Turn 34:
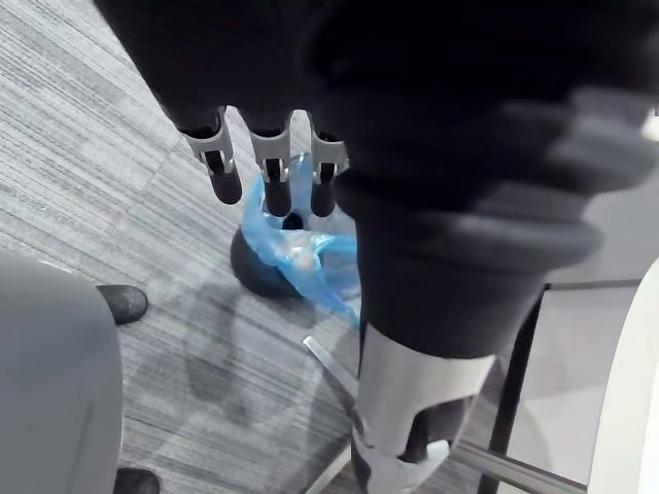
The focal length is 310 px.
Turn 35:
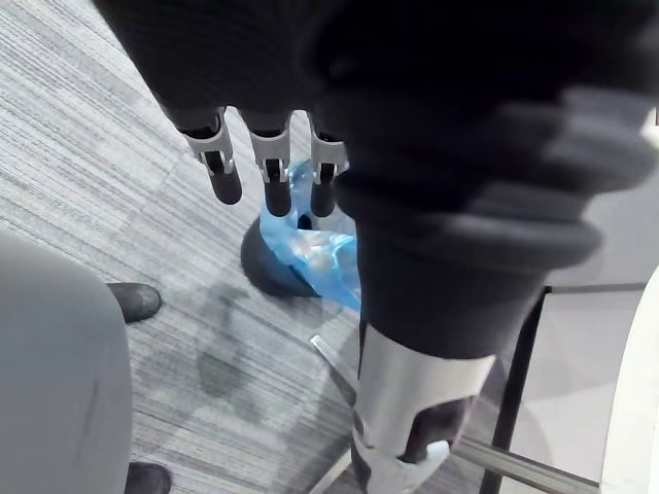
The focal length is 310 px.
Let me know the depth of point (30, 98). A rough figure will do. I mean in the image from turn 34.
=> 474 mm
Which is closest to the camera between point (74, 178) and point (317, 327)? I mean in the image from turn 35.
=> Point (74, 178)
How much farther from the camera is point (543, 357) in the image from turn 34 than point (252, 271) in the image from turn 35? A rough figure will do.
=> 281 mm
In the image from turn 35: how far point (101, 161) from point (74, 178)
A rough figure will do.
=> 49 mm
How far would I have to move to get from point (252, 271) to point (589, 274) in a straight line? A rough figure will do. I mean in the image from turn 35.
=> 806 mm
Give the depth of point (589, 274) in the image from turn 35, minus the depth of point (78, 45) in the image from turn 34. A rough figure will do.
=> 251 mm
